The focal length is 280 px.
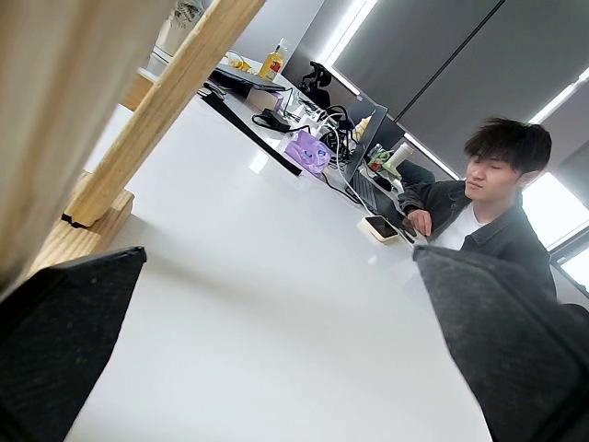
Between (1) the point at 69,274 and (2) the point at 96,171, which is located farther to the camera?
(2) the point at 96,171

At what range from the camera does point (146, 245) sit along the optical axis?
247 mm

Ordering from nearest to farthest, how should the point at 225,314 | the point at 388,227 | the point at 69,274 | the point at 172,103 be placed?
the point at 69,274, the point at 172,103, the point at 225,314, the point at 388,227

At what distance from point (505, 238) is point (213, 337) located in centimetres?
89.7

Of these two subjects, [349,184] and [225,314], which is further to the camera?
[349,184]

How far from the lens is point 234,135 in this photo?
553mm

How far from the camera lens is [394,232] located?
69.2 centimetres

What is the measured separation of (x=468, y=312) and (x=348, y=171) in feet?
2.59

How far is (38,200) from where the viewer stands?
2.82 inches

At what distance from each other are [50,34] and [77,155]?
0.03 m

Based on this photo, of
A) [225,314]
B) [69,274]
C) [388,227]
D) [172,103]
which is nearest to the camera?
[69,274]

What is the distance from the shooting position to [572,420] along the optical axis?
0.141ft

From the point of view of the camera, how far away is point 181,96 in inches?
6.48

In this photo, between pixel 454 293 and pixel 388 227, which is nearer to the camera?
pixel 454 293

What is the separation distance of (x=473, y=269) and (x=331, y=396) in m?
0.22

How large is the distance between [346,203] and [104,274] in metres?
0.63

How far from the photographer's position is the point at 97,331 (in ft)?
0.24

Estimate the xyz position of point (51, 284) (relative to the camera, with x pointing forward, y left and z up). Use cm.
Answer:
(6.0, 5.1, -1.0)

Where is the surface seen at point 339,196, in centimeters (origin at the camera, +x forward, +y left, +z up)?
(67.2, -11.8, 9.8)

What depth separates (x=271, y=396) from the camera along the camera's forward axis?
0.21 m

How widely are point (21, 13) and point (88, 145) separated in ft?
0.11

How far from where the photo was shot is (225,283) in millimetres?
268

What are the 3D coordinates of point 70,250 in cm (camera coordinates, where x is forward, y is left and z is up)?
(16.7, 13.1, -0.8)
